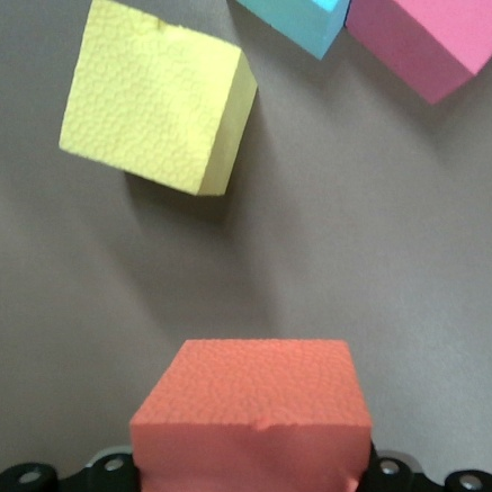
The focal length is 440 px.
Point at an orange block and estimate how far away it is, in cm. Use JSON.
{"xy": [250, 434], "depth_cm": 11.2}
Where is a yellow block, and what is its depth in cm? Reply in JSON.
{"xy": [160, 100], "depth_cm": 16.7}
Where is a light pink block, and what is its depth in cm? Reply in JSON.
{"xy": [436, 42], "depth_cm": 16.7}
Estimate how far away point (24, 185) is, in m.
0.237
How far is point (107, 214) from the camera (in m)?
0.239
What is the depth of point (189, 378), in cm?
13.6
